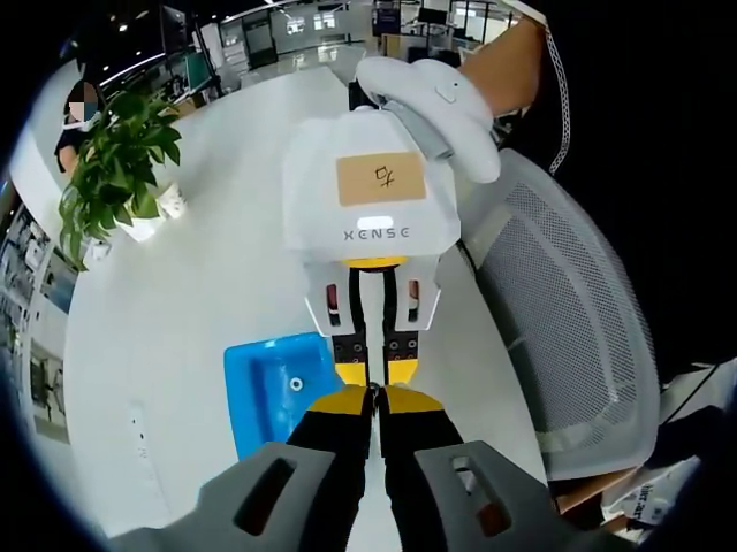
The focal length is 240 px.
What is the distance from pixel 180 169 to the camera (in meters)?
0.531

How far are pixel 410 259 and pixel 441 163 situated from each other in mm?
70

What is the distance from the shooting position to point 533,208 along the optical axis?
10.14 inches

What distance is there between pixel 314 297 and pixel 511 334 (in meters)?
0.286

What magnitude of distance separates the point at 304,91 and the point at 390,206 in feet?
3.487

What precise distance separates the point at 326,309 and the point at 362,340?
31 millimetres

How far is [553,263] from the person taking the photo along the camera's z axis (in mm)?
244

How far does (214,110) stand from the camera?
32.06 inches

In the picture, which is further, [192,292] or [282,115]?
[282,115]

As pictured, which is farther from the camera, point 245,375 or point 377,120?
point 245,375

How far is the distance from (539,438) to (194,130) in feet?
4.689

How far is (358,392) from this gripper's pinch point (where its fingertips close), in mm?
13

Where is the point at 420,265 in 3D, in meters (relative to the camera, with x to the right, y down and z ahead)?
(0.028, -0.007, 0.142)

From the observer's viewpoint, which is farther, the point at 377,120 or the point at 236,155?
the point at 236,155

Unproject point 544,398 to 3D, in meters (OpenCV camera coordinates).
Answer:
(0.225, 0.160, 0.233)

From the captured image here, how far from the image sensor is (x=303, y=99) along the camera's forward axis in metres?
0.700

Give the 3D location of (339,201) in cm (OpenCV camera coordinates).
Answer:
(-1.0, -2.1, 6.6)

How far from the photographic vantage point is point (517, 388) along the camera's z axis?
244 mm

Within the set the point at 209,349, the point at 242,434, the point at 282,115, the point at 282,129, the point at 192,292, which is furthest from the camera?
the point at 282,115

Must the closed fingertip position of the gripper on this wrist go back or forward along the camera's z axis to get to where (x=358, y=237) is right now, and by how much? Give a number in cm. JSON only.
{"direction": "back", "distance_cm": 4.8}

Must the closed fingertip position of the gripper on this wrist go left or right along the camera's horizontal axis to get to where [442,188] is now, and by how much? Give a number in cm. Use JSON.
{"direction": "right", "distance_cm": 1.9}

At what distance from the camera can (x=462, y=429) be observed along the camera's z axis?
22.7 centimetres

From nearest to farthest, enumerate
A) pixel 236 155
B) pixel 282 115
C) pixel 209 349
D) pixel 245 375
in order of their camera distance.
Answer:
pixel 245 375
pixel 209 349
pixel 236 155
pixel 282 115

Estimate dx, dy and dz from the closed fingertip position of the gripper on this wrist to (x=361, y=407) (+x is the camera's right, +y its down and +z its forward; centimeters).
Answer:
(-0.9, -0.4, -2.5)

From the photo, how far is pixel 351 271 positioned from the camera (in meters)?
0.146

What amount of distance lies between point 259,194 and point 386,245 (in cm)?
44.7

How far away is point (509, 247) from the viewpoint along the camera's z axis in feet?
1.017
